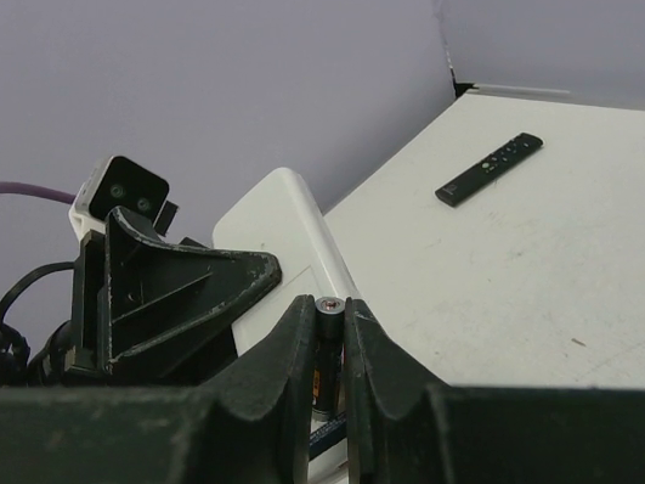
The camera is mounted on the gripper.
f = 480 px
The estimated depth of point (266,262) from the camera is 183mm.
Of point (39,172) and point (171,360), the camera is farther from point (39,172).
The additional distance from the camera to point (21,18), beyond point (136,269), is 240mm.
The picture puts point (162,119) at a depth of 583mm.
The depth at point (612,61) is 619mm.
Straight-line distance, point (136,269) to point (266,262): 85mm.
